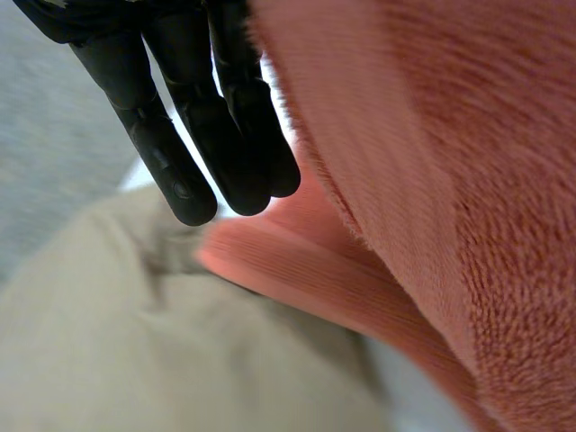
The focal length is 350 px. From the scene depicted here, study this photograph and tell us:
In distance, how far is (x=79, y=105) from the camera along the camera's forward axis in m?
0.558

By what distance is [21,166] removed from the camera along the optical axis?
0.528 meters

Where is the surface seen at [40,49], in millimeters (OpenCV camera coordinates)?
(-360, -247, 509)

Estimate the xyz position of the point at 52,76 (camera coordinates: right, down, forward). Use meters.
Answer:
(-0.354, -0.215, 0.525)

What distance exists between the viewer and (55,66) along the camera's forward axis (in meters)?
0.525

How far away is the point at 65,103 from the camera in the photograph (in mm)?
544

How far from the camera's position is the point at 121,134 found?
611mm

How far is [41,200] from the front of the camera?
21.92 inches

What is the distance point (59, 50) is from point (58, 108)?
8.4 centimetres

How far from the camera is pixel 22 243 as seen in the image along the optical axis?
0.553 metres

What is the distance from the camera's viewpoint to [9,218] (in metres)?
0.535

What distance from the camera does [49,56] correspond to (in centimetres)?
51.7

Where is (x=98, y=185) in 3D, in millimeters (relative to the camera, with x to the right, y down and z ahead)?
(-328, -57, 606)
